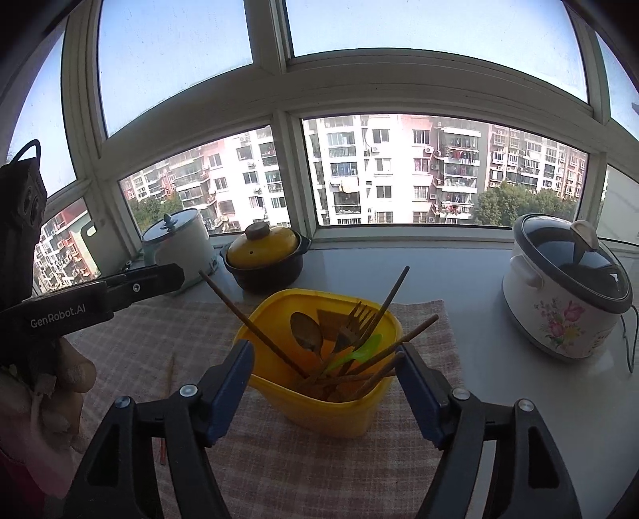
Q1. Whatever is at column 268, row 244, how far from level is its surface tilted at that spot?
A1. 25°

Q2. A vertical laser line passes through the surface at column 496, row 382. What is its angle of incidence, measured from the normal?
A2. 0°

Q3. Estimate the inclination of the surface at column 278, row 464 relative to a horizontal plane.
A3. 1°

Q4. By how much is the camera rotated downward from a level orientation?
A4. 33°

